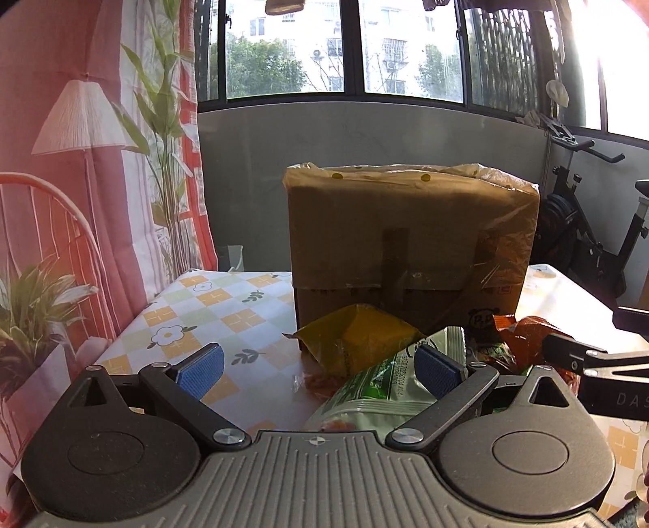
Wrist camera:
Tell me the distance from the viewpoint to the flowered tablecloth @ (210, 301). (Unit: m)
Its depth is about 0.532m.
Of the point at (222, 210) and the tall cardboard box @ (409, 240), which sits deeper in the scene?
Probably the point at (222, 210).
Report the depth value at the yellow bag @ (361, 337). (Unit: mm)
Maybe 280mm.
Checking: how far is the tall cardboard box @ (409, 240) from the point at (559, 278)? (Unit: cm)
approx 52.8cm
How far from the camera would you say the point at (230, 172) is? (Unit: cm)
Roughly 146.4cm from the viewpoint.
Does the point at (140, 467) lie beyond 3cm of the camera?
yes
